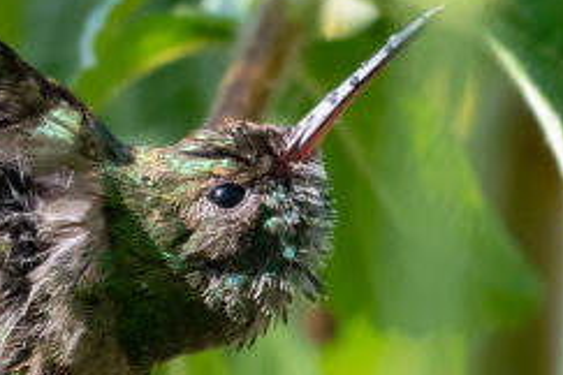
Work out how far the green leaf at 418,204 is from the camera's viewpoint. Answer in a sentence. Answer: It's 0.257 meters away.
